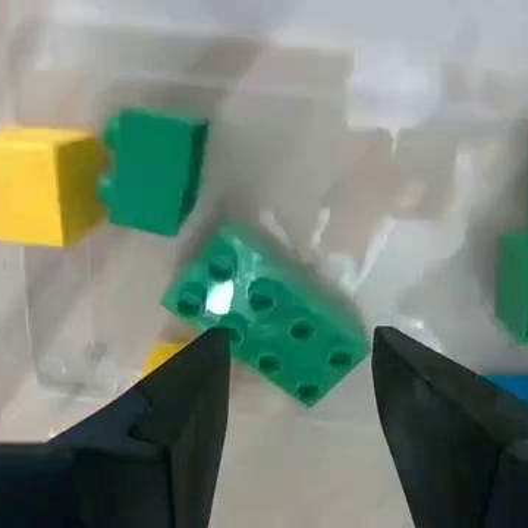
Rotate the picture so its left edge becomes the top. Is the green six-stud block located at (x=267, y=317) now below or above the yellow cube located at (x=24, y=185)? below
Of the yellow cube located at (x=24, y=185) and the green six-stud block located at (x=267, y=317), how many sit further right in the photo than the green six-stud block located at (x=267, y=317): one or none? none
